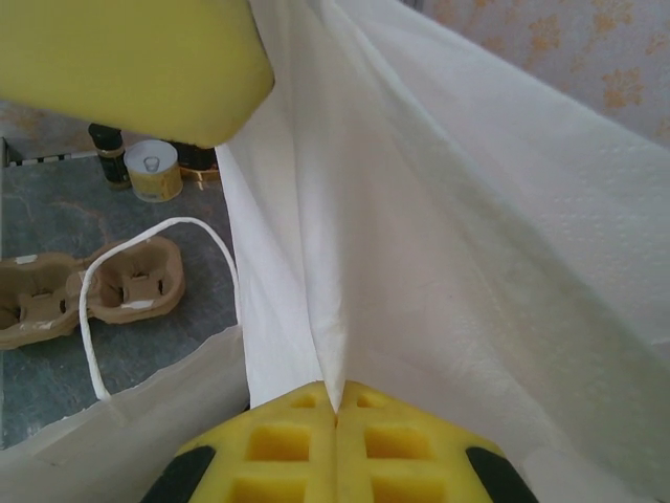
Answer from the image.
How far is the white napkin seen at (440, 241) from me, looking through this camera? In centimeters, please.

18.4 cm.

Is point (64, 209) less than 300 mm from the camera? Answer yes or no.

No.

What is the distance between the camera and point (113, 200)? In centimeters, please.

62.2 cm.

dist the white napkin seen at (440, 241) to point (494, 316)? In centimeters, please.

4.4 cm.

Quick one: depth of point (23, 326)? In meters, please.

0.421 m.

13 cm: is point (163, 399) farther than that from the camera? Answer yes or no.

Yes.

